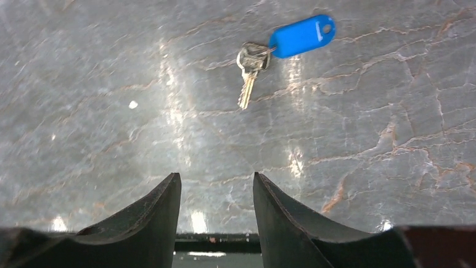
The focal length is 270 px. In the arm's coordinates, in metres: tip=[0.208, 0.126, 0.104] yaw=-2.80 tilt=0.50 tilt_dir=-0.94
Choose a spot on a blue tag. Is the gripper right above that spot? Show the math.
Blue tag: at (305, 35)
Where the gripper would land: (234, 126)
Offset right in the image ≈ 0.052 m
Offset up in the image ≈ 0.075 m
Image right, in the arm's axes = (cos(yaw), sin(yaw)) = (cos(-2.80), sin(-2.80)) = (-0.942, -0.335)
Image up, in the arm's axes = (-sin(yaw), cos(yaw)) = (0.335, -0.942)
Move = offset right · image right + offset up · image up = 0.052 · (-0.942, -0.335) + 0.075 · (0.335, -0.942) = (-0.024, -0.088) m
Goal = tip + move = (0.208, 0.126) + (-0.024, -0.088) = (0.184, 0.038) m
Length of the move = √((-0.024)² + (-0.088)²) = 0.091 m
Lined up (within 0.02 m)? 0.091 ≥ 0.02, so no
